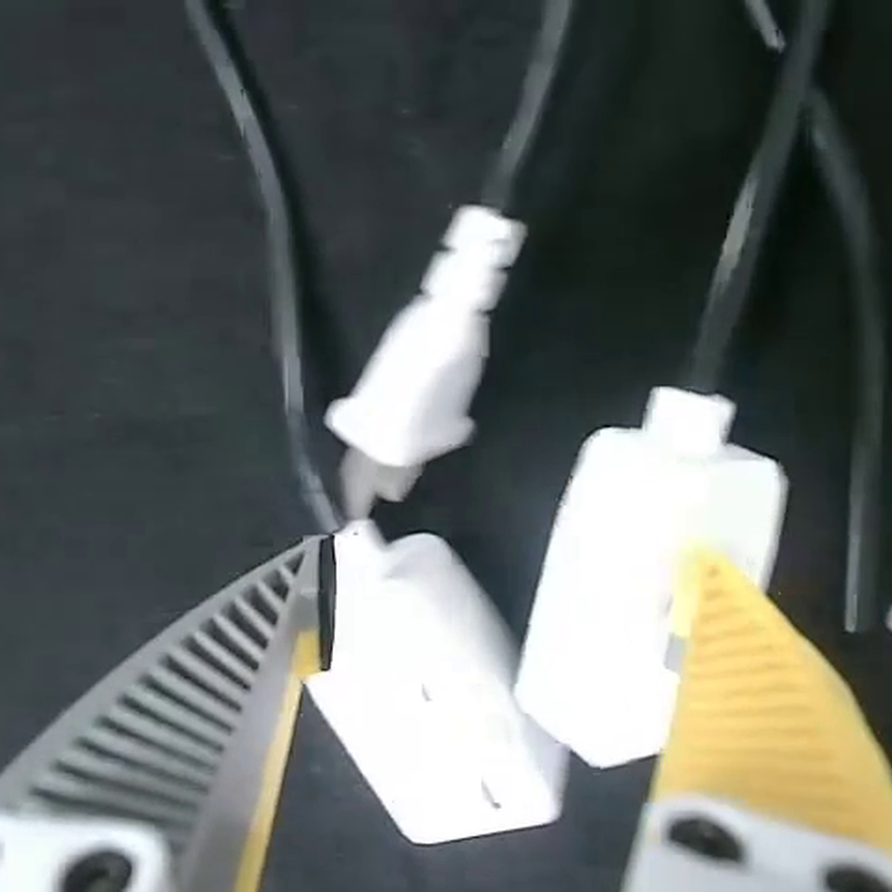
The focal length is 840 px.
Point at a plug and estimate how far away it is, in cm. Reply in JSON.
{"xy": [415, 692], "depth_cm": 13.3}
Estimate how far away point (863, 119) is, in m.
0.127
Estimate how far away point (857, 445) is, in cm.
13.8
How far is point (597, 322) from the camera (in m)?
0.137
